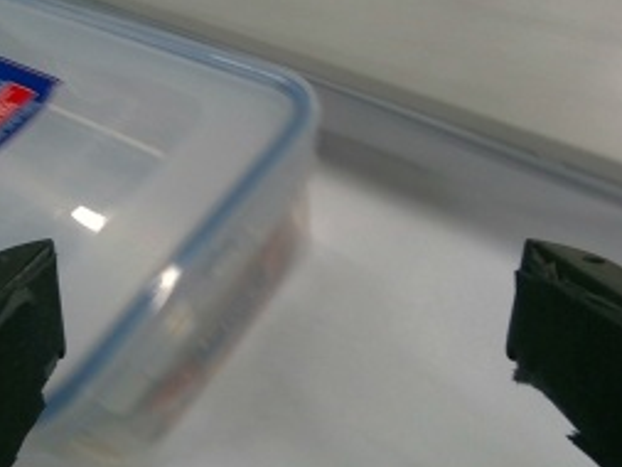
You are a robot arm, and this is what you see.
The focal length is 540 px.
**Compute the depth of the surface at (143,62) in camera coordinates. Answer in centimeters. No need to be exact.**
17

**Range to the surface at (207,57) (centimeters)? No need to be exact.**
17

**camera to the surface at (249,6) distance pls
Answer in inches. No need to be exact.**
11

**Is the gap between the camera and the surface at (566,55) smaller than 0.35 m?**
Yes.

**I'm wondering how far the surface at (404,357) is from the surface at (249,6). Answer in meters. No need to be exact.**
0.20

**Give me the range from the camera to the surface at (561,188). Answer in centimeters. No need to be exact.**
21

